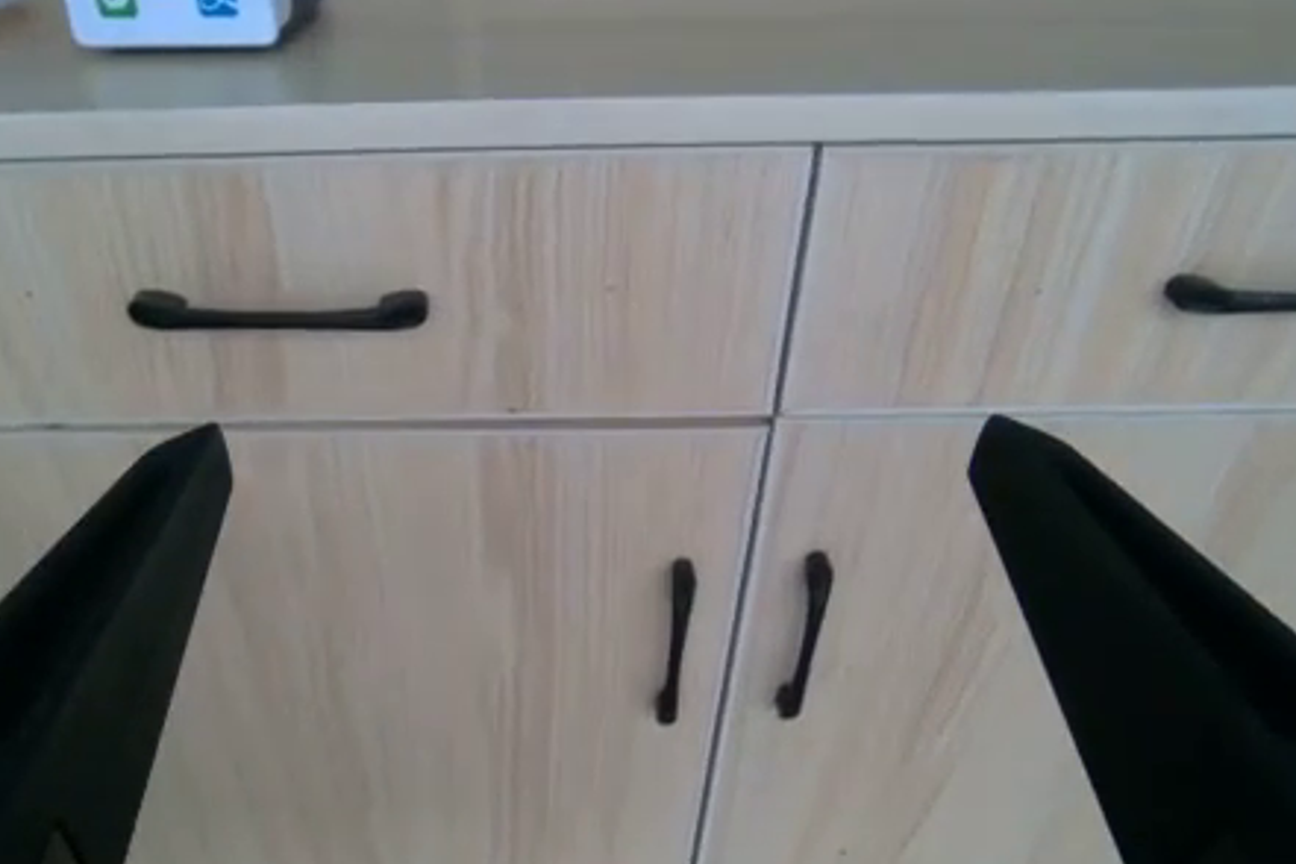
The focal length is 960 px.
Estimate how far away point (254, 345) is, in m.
0.470
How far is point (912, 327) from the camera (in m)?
0.489
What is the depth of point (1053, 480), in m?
0.109
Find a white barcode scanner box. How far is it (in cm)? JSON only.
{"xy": [139, 4], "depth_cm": 41.8}
